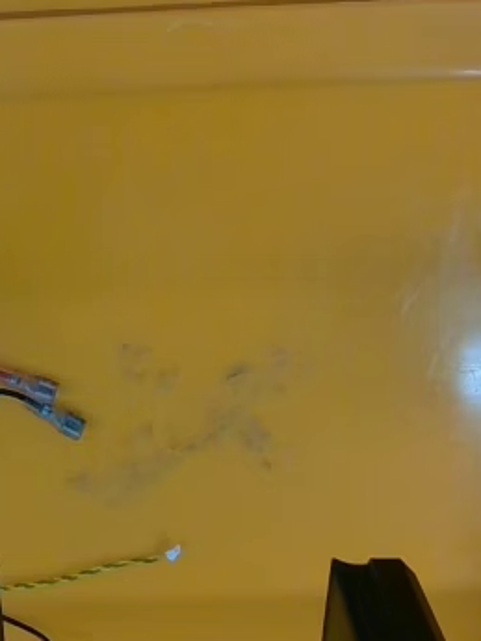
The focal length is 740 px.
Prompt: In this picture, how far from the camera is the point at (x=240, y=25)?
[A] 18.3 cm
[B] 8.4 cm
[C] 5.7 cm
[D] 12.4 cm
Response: [D]

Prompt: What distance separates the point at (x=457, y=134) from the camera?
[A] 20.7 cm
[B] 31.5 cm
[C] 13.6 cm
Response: [A]

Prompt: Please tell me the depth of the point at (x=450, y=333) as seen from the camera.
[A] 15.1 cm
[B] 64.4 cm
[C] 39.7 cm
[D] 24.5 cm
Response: [D]

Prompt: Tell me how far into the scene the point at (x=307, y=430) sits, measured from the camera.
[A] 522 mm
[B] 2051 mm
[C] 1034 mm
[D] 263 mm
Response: [D]

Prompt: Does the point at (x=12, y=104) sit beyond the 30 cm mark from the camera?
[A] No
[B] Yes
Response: [A]

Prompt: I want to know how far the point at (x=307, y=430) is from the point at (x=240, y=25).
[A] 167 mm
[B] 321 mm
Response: [A]

